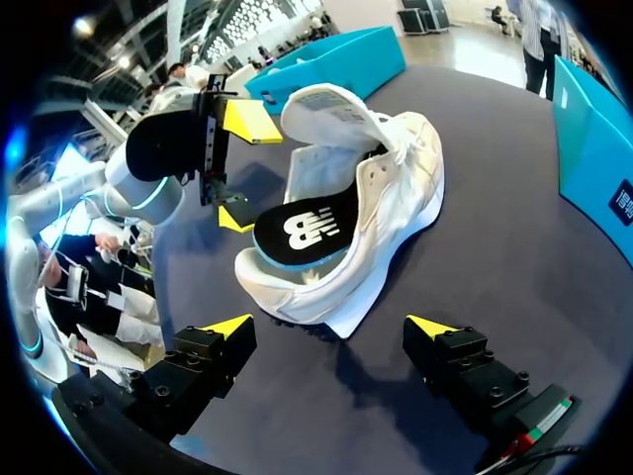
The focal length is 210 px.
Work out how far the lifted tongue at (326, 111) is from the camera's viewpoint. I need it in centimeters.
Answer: 12.8 centimeters.
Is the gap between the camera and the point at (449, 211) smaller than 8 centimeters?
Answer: No.
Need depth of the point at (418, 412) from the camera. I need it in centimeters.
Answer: 13.2 centimeters.
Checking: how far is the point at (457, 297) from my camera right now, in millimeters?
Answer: 167 millimeters.
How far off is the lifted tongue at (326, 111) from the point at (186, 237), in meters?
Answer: 0.499 meters.
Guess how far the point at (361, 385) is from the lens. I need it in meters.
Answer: 0.167 meters.
